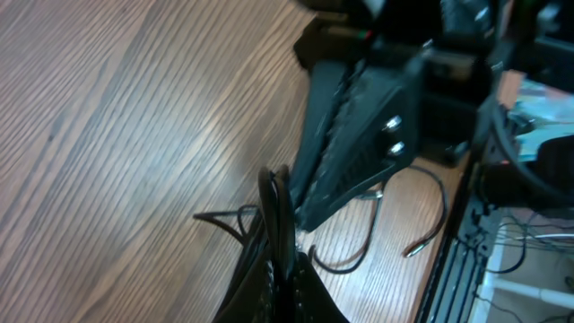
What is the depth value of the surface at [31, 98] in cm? 28.2 cm
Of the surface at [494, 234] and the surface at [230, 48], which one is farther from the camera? The surface at [494, 234]
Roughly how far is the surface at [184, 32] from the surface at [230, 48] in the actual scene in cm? 5.4 cm
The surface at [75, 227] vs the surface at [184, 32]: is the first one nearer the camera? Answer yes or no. Yes
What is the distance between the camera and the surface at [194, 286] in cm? 30.7 cm
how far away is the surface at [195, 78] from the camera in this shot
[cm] 33.7 cm
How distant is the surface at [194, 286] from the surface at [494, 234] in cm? 41.5 cm
